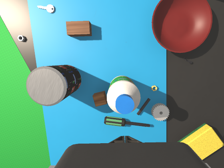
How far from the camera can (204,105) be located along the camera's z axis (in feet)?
1.174

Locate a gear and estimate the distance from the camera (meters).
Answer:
[160, 111], 0.345 meters

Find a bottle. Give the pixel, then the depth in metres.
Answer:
(124, 98), 0.213 metres

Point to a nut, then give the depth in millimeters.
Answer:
(154, 89), 348 millimeters

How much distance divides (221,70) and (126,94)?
29.1 cm

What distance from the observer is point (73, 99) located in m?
0.367

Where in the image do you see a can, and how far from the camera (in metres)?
[52, 83], 0.248 metres

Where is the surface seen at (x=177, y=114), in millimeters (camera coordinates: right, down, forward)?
(177, 83, 365)

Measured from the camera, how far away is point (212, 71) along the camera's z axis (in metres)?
0.342

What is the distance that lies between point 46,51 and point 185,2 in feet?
1.158

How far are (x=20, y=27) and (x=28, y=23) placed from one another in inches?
0.88

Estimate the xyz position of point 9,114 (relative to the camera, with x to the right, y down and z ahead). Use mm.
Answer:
(-797, 238, 1099)

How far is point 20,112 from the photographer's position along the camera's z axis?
1.094 meters

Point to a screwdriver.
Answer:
(121, 122)

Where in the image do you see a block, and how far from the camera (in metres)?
(100, 98), 0.333 metres

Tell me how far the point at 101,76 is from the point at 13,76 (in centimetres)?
98.9

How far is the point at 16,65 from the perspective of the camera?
103.3 cm

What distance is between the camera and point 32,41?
1.145ft

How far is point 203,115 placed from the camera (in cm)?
36.2

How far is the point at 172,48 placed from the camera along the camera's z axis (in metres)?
0.313
